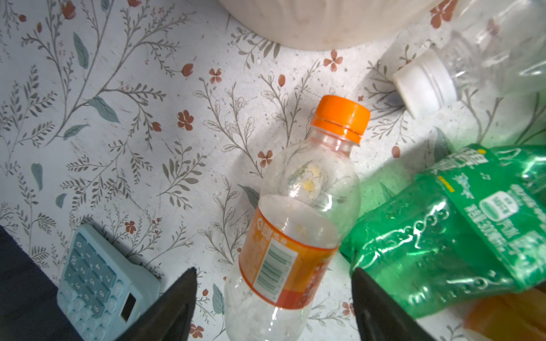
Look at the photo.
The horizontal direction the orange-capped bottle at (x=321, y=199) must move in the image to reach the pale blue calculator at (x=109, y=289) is left.
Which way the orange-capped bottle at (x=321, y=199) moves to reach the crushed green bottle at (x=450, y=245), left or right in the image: right.
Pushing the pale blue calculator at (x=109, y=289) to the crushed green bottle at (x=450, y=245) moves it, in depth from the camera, closer
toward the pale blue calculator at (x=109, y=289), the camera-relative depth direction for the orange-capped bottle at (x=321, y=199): farther
